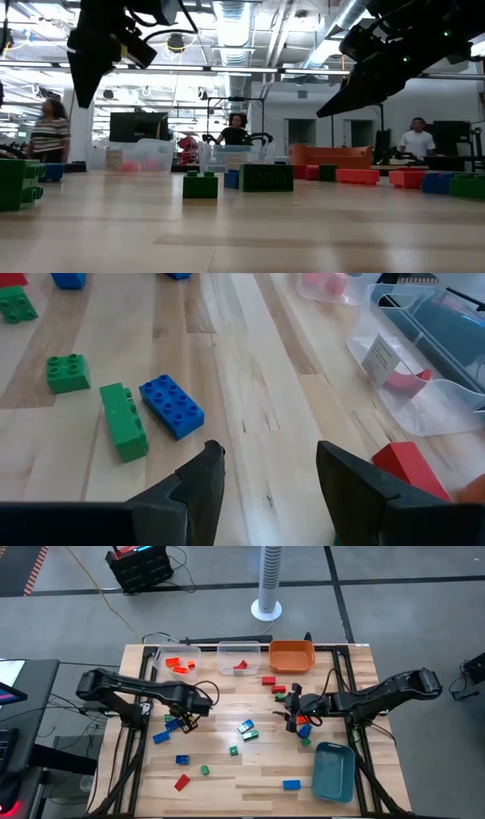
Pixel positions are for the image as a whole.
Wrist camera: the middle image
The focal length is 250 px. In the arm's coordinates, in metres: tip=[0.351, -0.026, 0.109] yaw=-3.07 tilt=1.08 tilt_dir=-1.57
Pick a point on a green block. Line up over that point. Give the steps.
Green block: at (123, 421)
Where the gripper would land: (240, 527)
Gap right in the image ≈ -0.103 m
Gap up in the image ≈ 0.070 m
Image right, in the arm's axes = (cos(yaw), sin(yaw)) = (cos(-3.07), sin(-3.07)) = (-0.997, -0.072)
Image up, in the arm's axes = (-sin(yaw), cos(yaw)) = (0.072, -0.997)
Move = gap right × image right + gap up × image up = -0.103 × (-0.997, -0.072) + 0.070 × (0.072, -0.997) = (0.108, -0.062) m
Target = tip + move = (0.351, -0.026) + (0.108, -0.062) = (0.459, -0.088) m
Distance to move = √(0.108² + (-0.062)²) = 0.125 m
Lined up before the move (within 0.02 m)? 0.125 ≥ 0.02, so no
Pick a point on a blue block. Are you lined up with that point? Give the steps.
Blue block: at (170, 406)
Where the gripper would land: (240, 527)
Gap right in the image ≈ -0.071 m
Gap up in the image ≈ 0.097 m
Image right, in the arm's axes = (cos(yaw), sin(yaw)) = (cos(-3.07), sin(-3.07)) = (-0.997, -0.072)
Image up, in the arm's axes = (-sin(yaw), cos(yaw)) = (0.072, -0.997)
Move = gap right × image right + gap up × image up = -0.071 × (-0.997, -0.072) + 0.097 × (0.072, -0.997) = (0.078, -0.092) m
Target = tip + move = (0.351, -0.026) + (0.078, -0.092) = (0.429, -0.118) m
Distance to move = √(0.078² + (-0.092)²) = 0.121 m
Lined up (within 0.02 m)? 0.121 ≥ 0.02, so no
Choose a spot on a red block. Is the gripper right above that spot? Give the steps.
Red block: at (405, 465)
Where the gripper would land: (240, 527)
Gap right in the image ≈ 0.143 m
Gap up in the image ≈ 0.050 m
Image right, in the arm's axes = (cos(yaw), sin(yaw)) = (cos(-3.07), sin(-3.07)) = (-0.997, -0.072)
Image up, in the arm's axes = (-sin(yaw), cos(yaw)) = (0.072, -0.997)
Move = gap right × image right + gap up × image up = 0.143 × (-0.997, -0.072) + 0.050 × (0.072, -0.997) = (-0.139, -0.060) m
Target = tip + move = (0.351, -0.026) + (-0.139, -0.060) = (0.212, -0.086) m
Distance to move = √((-0.139)² + (-0.060)²) = 0.151 m
Lined up (within 0.02 m)? 0.151 ≥ 0.02, so no
